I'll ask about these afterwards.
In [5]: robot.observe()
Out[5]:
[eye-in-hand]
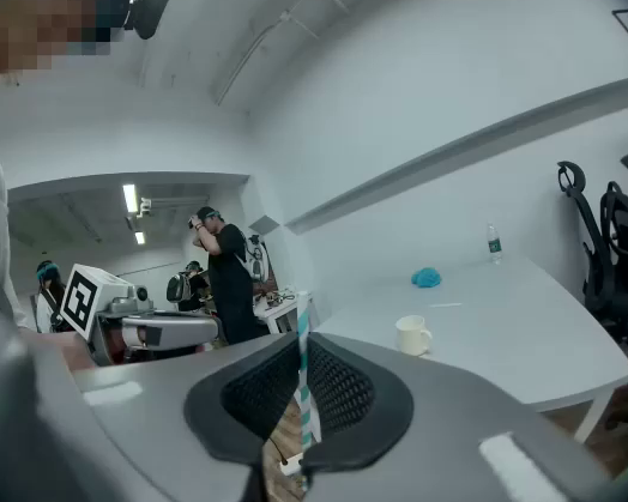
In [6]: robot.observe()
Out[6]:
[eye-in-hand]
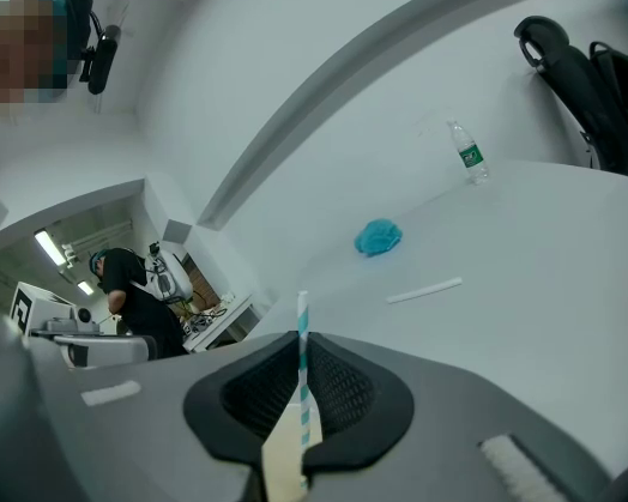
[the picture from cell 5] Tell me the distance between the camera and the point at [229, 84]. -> 141 cm
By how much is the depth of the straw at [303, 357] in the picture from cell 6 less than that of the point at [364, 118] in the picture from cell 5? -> 103 cm
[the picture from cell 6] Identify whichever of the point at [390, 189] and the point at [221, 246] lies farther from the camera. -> The point at [221, 246]
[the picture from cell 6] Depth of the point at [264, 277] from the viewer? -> 147 cm
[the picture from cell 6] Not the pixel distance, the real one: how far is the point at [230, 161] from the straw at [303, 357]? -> 115 cm
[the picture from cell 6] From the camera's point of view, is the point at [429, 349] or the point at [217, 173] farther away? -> The point at [217, 173]
